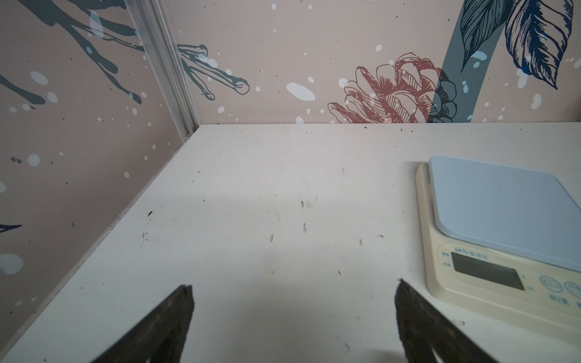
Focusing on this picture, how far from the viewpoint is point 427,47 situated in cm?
38.6

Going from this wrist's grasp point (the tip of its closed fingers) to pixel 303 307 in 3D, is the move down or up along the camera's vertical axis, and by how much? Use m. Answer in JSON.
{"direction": "down", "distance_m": 0.056}

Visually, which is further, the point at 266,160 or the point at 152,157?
the point at 152,157

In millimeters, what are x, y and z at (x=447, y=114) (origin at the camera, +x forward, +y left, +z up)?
(444, -343, 129)

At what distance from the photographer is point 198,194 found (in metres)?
0.29

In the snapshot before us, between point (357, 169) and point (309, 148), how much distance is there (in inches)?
3.62

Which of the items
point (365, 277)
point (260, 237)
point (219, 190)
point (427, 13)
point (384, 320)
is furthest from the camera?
point (427, 13)

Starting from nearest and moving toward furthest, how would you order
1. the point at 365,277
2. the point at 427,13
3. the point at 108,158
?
the point at 365,277 < the point at 108,158 < the point at 427,13

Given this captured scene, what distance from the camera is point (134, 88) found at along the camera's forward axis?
36.4cm

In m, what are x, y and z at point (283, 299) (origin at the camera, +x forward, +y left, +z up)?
(0.184, 0.005, -0.103)

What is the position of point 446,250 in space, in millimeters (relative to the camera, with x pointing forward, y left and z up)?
(191, -148, -65)

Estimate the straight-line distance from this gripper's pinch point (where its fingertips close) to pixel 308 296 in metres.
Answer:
0.10

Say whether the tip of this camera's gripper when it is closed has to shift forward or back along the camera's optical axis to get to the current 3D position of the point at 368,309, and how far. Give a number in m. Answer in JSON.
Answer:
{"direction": "forward", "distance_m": 0.080}

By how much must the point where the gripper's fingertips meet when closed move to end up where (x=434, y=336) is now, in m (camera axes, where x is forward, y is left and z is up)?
(-0.028, -0.048, 0.001)

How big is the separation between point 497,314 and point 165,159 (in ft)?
1.75

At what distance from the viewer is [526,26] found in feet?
1.18

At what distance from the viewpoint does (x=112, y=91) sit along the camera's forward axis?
0.32 m

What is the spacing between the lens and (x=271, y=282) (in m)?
0.20

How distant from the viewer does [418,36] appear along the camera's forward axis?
378 mm

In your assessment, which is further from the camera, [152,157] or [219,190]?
[152,157]

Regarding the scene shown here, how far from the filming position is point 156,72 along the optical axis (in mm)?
409

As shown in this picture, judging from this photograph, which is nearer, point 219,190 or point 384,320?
point 384,320

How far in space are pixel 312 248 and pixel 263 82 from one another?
353 millimetres

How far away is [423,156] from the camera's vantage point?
1.076ft

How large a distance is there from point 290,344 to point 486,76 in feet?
1.81

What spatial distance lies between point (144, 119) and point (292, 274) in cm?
38.4

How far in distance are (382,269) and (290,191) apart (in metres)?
0.14
